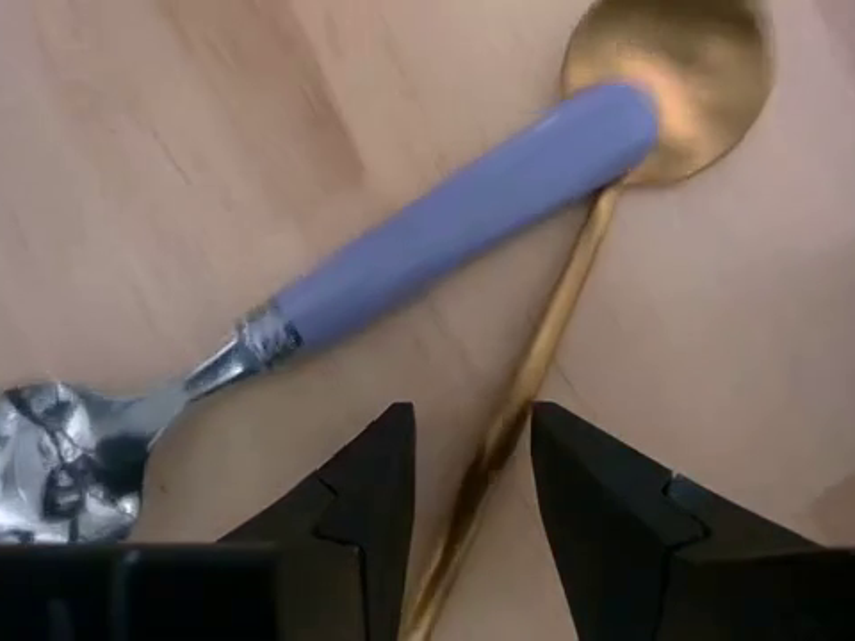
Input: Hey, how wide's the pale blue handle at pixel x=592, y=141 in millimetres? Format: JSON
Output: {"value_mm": 16}
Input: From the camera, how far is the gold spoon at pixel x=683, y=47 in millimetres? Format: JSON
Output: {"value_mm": 119}
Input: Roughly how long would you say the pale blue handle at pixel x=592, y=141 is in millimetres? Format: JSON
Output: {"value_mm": 87}
